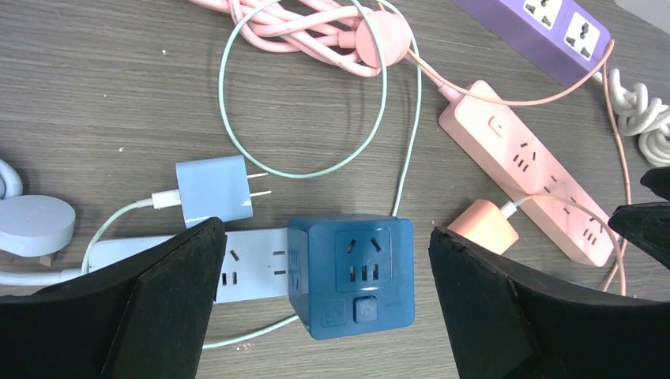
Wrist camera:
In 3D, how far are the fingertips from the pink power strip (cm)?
Straight-line range from the fingertips to the pink power strip: 18.7 cm.
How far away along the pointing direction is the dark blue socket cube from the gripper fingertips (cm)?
The approach-axis offset between the TCP and the dark blue socket cube is 0.8 cm.
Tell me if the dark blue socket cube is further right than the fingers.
Yep.
